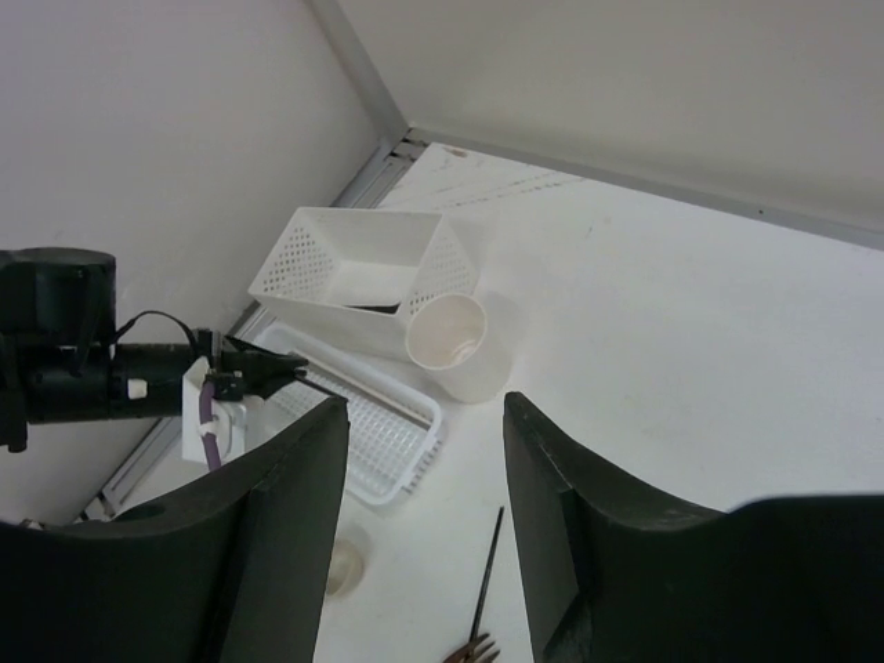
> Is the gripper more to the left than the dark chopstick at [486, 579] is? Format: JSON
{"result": true}
